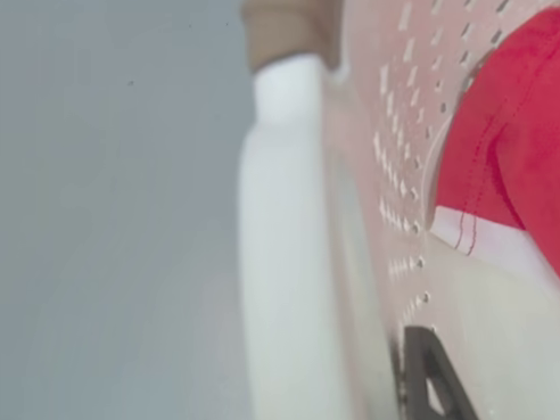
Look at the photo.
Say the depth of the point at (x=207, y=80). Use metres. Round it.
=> 0.21
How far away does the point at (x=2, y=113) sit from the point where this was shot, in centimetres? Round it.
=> 22
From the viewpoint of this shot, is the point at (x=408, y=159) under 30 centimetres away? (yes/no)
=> yes
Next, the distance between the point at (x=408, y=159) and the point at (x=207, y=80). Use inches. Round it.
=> 3
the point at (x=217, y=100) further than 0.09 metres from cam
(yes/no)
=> yes
